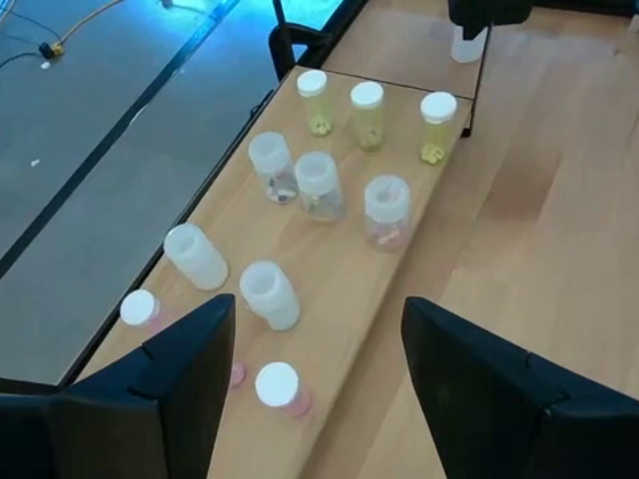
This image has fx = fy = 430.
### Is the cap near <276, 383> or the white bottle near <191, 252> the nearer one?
The cap is closer.

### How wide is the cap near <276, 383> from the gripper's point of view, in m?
It's about 0.026 metres across.

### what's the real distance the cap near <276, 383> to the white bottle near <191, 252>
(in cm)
Around 12.2 centimetres.

